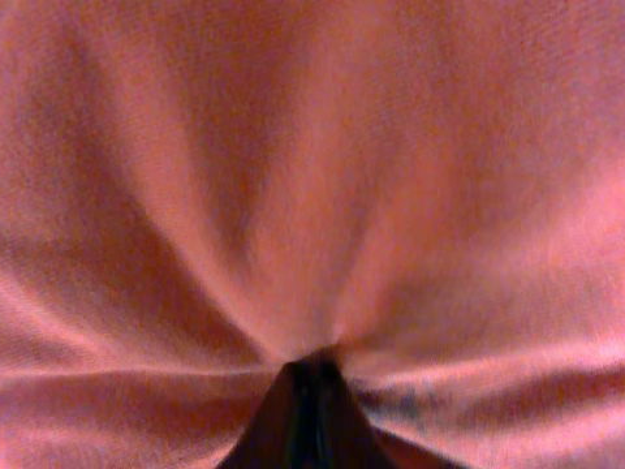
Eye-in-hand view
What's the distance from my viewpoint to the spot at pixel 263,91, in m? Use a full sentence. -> The spot at pixel 263,91 is at a depth of 0.079 m.
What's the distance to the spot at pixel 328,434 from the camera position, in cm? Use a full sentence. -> The spot at pixel 328,434 sits 6.4 cm from the camera.
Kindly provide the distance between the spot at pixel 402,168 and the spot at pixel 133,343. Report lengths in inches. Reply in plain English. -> Straight-line distance, the spot at pixel 402,168 to the spot at pixel 133,343: 2.7 in.
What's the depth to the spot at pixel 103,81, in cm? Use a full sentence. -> The distance between the lens and the spot at pixel 103,81 is 7.9 cm.
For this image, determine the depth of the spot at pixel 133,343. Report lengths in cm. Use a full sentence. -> The camera is separated from the spot at pixel 133,343 by 9.4 cm.
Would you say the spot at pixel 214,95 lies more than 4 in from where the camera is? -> Nope.
